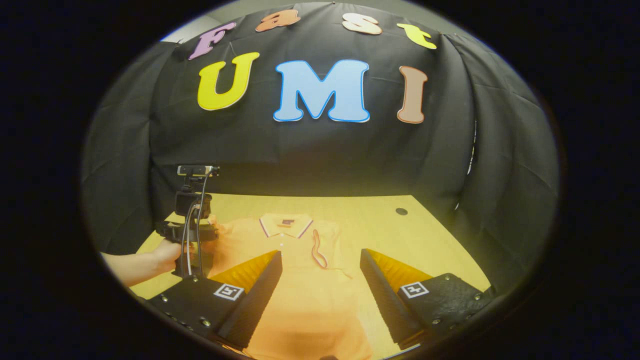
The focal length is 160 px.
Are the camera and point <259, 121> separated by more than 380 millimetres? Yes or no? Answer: yes
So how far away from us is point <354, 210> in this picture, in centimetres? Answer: around 59.4 centimetres
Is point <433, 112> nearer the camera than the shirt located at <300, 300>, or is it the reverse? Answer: the shirt located at <300, 300>
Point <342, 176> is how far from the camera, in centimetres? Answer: around 65.4 centimetres
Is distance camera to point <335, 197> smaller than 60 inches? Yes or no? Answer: yes
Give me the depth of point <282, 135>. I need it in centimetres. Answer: around 55.7 centimetres
